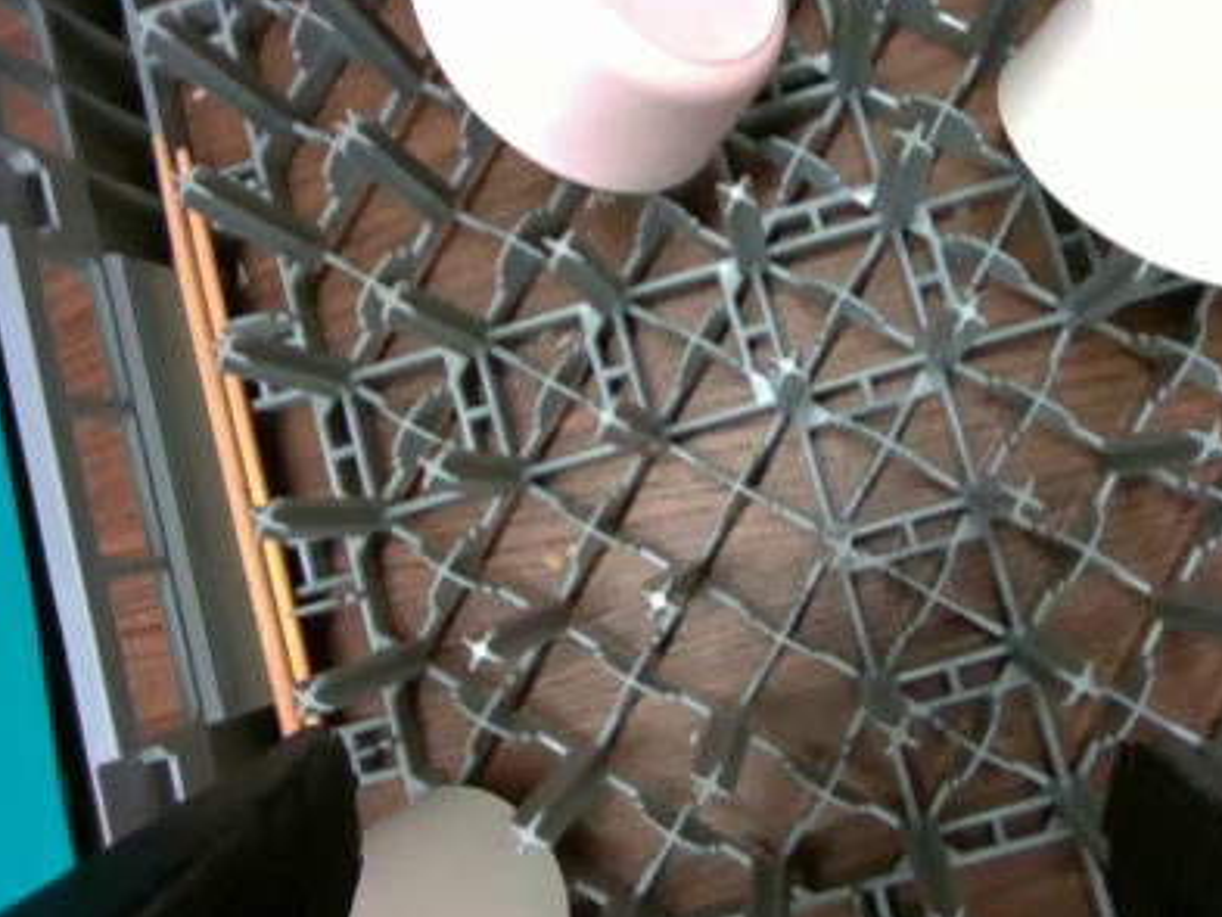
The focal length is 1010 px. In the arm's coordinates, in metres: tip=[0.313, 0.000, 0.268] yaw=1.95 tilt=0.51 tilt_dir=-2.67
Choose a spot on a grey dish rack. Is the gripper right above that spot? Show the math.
Grey dish rack: pixel (79, 48)
Spot straight below the gripper: (772, 570)
Gap right in the image: about -0.251 m
Gap up in the image: about 0.186 m
Image right, in the arm's axes = (cos(yaw), sin(yaw)) = (cos(1.95), sin(1.95)) = (-0.370, 0.929)
Image up, in the arm's axes = (-sin(yaw), cos(yaw)) = (-0.929, -0.370)
Move = gap right * image right + gap up * image up = -0.251 * (-0.370, 0.929) + 0.186 * (-0.929, -0.370) = (-0.080, -0.302) m
Target = tip + move = (0.313, 0.000) + (-0.080, -0.302) = (0.233, -0.302) m
Length of the move = sqrt((-0.080)^2 + (-0.302)^2) = 0.312 m
Lined up (within 0.02 m)? 0.312 >= 0.02, so no
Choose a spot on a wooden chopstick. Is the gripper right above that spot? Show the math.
Wooden chopstick: pixel (253, 564)
Spot straight below the gripper: (772, 570)
Gap right in the image: about -0.183 m
Gap up in the image: about 0.001 m
Image right, in the arm's axes = (cos(yaw), sin(yaw)) = (cos(1.95), sin(1.95)) = (-0.370, 0.929)
Image up, in the arm's axes = (-sin(yaw), cos(yaw)) = (-0.929, -0.370)
Move = gap right * image right + gap up * image up = -0.183 * (-0.370, 0.929) + 0.001 * (-0.929, -0.370) = (0.067, -0.170) m
Target = tip + move = (0.313, 0.000) + (0.067, -0.170) = (0.380, -0.170) m
Length of the move = sqrt(0.067^2 + (-0.170)^2) = 0.183 m
Lined up (within 0.02 m)? 0.183 >= 0.02, so no
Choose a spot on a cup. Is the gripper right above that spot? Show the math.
Cup: pixel (1214, 88)
Spot straight below the gripper: (772, 570)
Gap right in the image: about 0.117 m
Gap up in the image: about 0.133 m
Image right, in the arm's axes = (cos(yaw), sin(yaw)) = (cos(1.95), sin(1.95)) = (-0.370, 0.929)
Image up, in the arm's axes = (-sin(yaw), cos(yaw)) = (-0.929, -0.370)
Move = gap right * image right + gap up * image up = 0.117 * (-0.370, 0.929) + 0.133 * (-0.929, -0.370) = (-0.167, 0.059) m
Target = tip + move = (0.313, 0.000) + (-0.167, 0.059) = (0.146, 0.059) m
Length of the move = sqrt((-0.167)^2 + 0.059^2) = 0.177 m
Lined up (within 0.02 m)? 0.177 >= 0.02, so no
